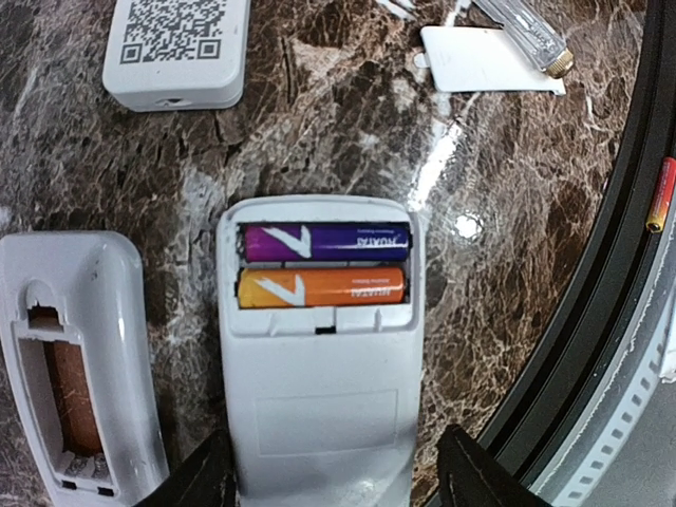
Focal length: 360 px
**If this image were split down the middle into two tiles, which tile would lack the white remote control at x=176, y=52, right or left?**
right

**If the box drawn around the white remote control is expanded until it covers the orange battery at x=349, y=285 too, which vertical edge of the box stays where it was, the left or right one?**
left

